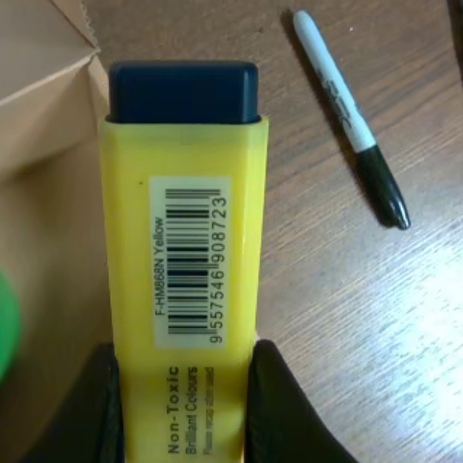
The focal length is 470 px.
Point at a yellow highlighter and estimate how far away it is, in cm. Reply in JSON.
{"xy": [183, 134], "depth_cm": 6.7}
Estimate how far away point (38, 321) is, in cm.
24.0
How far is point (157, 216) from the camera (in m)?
0.071
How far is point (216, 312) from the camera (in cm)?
7.6
